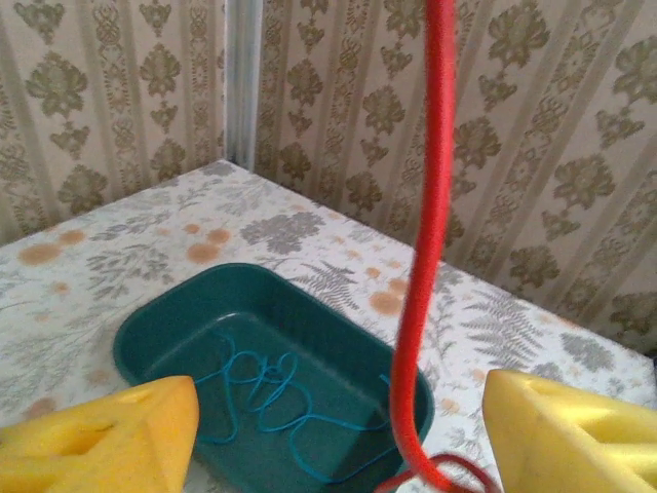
**In this picture, the teal tray @ (144, 339) is left of the gripper or right?**
left

**Along the approach axis, how far is the teal tray @ (144, 339) ahead of the jaws? Report lengths in m. Number only.**
0.202

